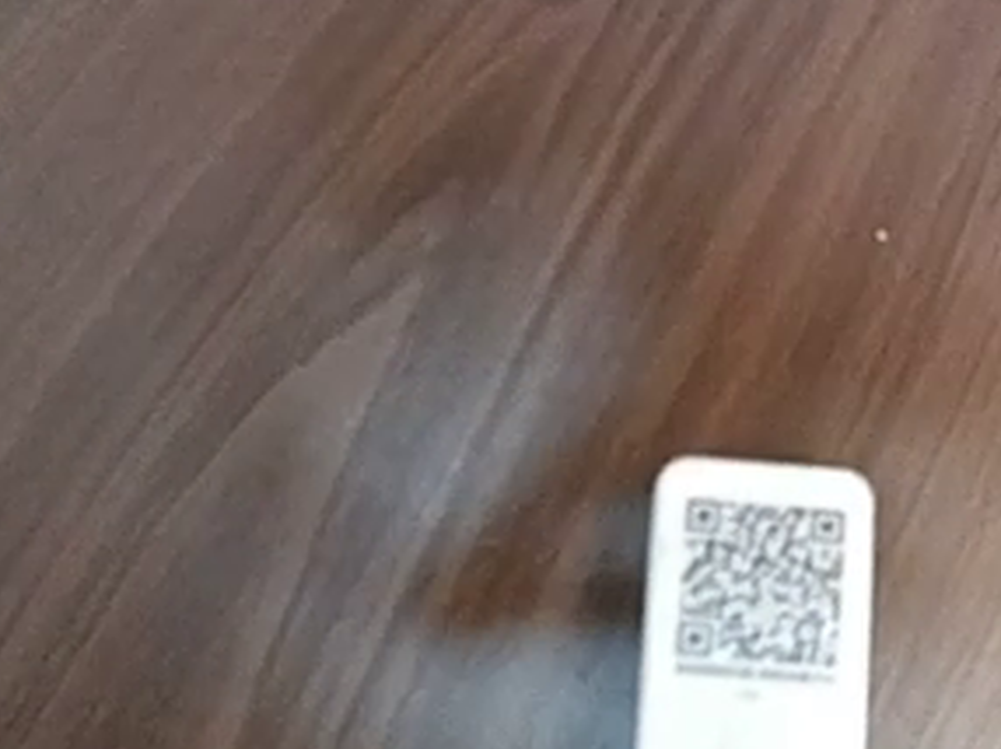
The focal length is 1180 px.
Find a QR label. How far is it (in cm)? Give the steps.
Pixel: (764, 565)
Endpoints: (753, 673), (767, 505)
Apparent span = √((767 - 753)² + (673 - 505)²) = 169 px
True span ≈ 2.7 cm
Depth = focal length · true span / apparent span = 1180 · 2.7 / 169 = 18.9 cm
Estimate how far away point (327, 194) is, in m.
0.22
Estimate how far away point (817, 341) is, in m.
0.22
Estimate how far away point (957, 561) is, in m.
0.21
